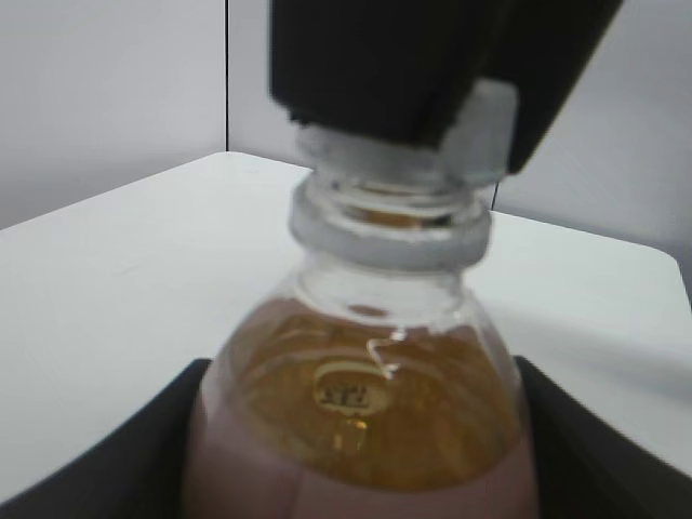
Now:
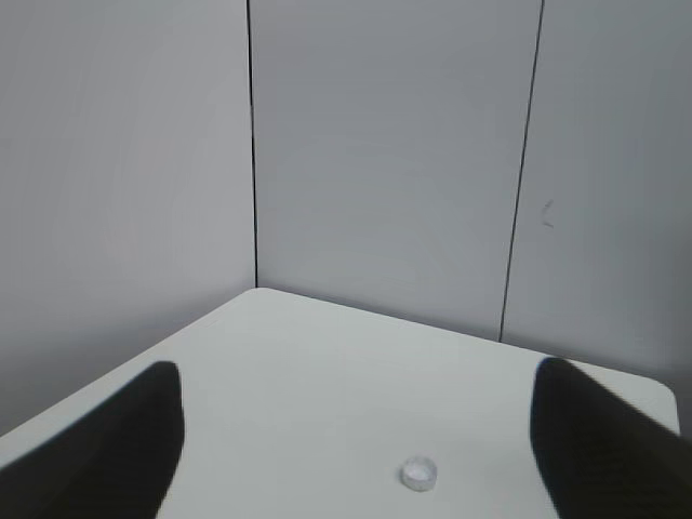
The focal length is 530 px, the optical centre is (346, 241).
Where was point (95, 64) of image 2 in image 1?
out of view
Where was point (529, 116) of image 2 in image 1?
out of view
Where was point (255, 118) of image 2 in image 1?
out of view
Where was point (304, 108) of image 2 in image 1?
out of view
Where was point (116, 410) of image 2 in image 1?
on the gripper
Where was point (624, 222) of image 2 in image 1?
[639, 67]
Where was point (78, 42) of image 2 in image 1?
out of view
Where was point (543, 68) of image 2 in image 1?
out of view
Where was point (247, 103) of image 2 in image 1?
out of view
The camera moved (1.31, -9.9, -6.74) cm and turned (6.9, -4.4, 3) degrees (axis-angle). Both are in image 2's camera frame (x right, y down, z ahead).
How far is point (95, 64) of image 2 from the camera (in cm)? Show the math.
Same point in image 1: out of view, so can't triangulate
Depth ≈ 55.3 cm
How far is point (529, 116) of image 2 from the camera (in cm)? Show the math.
Same point in image 1: out of view, so can't triangulate
Depth ≈ 59.0 cm
